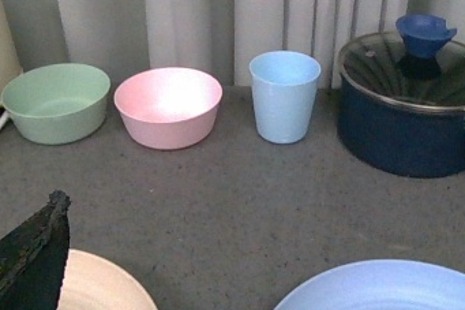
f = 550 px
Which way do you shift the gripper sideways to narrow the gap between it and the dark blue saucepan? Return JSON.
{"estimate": "right"}

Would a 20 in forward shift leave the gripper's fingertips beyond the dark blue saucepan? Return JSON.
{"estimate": true}

